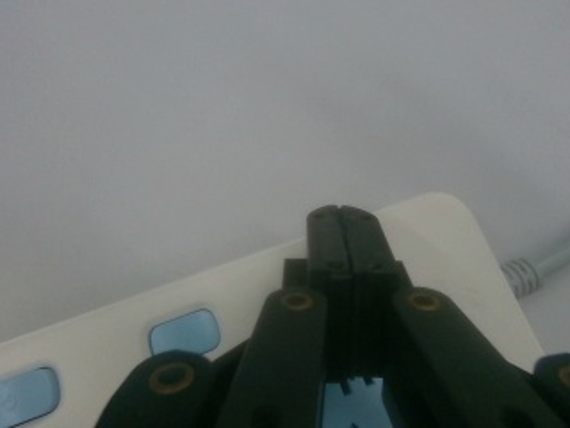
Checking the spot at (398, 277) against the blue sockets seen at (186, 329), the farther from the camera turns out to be the blue sockets seen at (186, 329).
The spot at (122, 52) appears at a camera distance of 16.6 cm.
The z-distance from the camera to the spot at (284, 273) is 9.7 cm.
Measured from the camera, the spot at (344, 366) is 8.0 cm away.
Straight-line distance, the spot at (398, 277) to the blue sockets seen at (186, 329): 6.0 cm.
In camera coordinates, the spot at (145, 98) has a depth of 16.0 cm.
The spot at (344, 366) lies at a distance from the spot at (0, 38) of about 18.8 cm.
